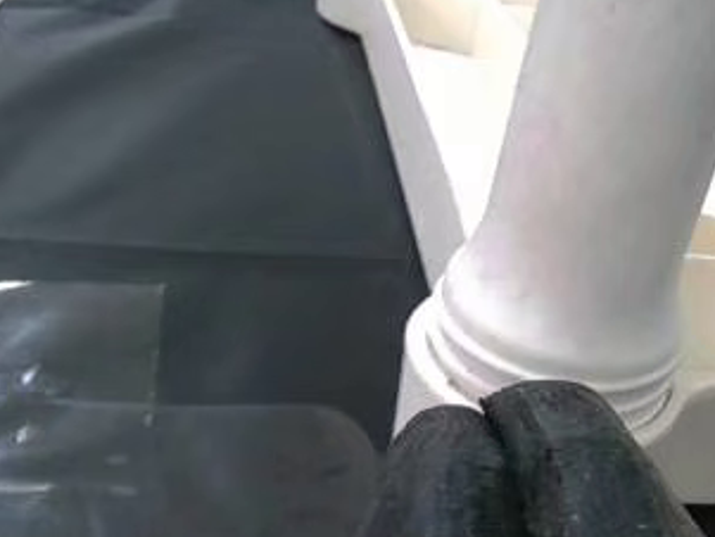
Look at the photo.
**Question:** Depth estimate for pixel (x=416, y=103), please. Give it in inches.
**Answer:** 11.7 in, roughly.

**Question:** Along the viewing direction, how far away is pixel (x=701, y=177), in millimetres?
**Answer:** I'd estimate 168 mm.

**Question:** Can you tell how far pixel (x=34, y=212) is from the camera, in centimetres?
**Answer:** Looks like 30.1 cm.

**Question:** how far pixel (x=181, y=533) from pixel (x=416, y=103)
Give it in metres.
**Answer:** It's about 0.157 m.

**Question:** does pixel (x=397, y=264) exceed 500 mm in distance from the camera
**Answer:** no

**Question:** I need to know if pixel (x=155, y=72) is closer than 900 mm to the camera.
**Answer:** yes

